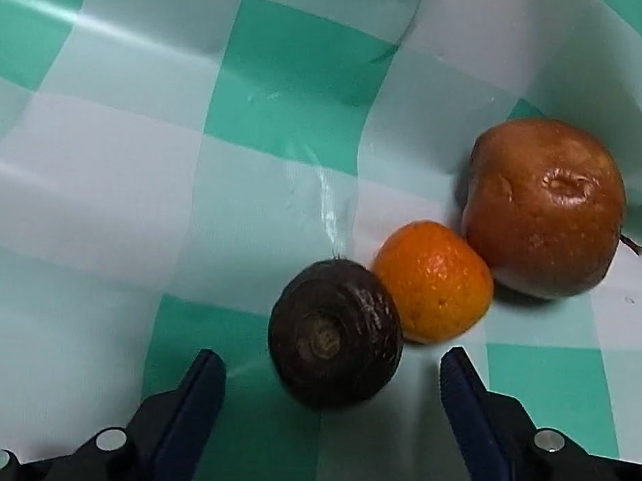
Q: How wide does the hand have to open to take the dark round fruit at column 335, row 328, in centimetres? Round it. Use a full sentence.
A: Edge to edge, the dark round fruit at column 335, row 328 spans 4 centimetres.
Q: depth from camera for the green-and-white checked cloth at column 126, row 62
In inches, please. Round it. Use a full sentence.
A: The green-and-white checked cloth at column 126, row 62 is at a depth of 5 inches.
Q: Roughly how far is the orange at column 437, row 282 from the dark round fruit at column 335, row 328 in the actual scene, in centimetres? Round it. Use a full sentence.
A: As the crow flies, the orange at column 437, row 282 to the dark round fruit at column 335, row 328 is 3 centimetres.
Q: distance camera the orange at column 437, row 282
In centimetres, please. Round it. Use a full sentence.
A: Seen from the camera, the orange at column 437, row 282 lies at a depth of 12 centimetres.
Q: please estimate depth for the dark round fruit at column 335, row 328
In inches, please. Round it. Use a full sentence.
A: The dark round fruit at column 335, row 328 sits 4 inches from the camera.
